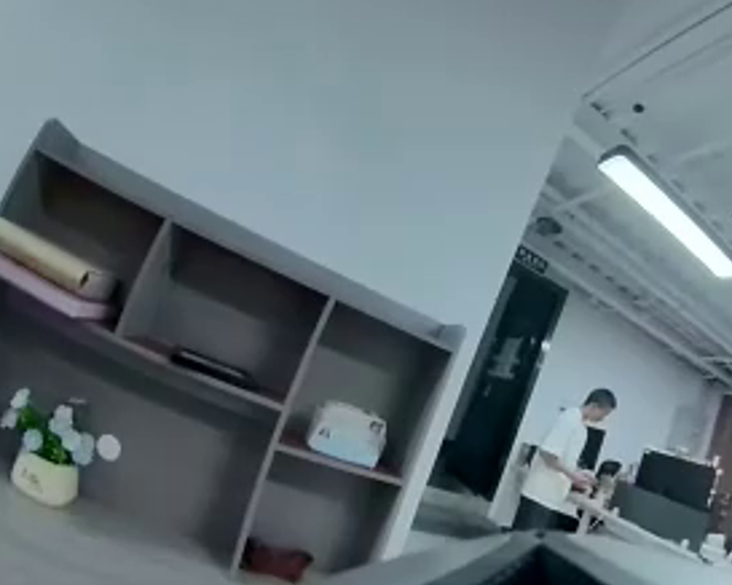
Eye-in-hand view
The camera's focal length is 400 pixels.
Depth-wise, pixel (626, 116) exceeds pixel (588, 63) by 0.73 metres.
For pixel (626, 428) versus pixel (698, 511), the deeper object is pixel (626, 428).
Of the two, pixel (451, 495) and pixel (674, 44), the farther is pixel (451, 495).
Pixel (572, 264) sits 3.44 metres from the camera.
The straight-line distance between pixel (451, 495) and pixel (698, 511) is 2.16 metres.
